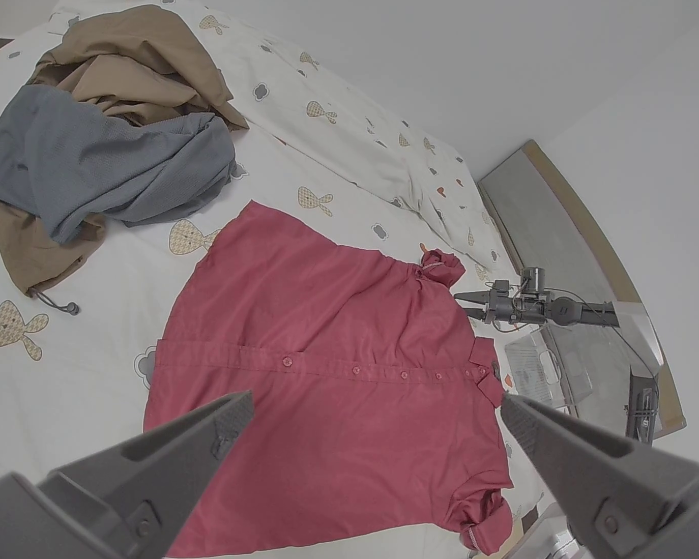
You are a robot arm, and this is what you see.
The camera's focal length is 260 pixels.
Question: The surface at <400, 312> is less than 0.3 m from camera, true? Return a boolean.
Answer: False

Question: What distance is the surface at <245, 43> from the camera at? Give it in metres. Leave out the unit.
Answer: 0.537

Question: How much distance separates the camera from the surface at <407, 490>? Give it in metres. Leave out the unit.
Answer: 0.317

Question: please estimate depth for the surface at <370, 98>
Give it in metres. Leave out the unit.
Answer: 0.863

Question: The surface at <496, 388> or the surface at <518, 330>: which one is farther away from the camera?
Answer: surface at <518, 330>

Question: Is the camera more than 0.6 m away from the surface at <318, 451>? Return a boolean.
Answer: False

